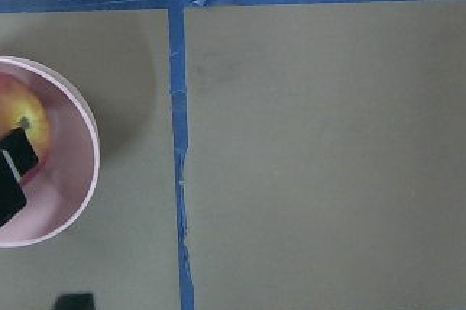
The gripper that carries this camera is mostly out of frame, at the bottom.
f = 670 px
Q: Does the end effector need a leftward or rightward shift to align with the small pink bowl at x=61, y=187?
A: left
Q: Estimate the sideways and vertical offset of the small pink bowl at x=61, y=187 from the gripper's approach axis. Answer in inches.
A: left by 5.1, down by 1.8
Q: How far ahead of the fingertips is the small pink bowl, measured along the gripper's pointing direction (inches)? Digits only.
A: 10.0
